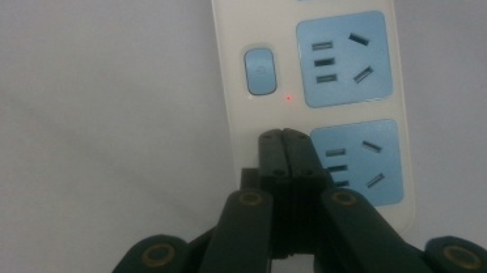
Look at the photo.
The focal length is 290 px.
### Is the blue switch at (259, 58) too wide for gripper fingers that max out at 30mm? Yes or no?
no

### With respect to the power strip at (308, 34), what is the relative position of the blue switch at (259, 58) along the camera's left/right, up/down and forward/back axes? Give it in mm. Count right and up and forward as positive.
(-19, -9, +1)

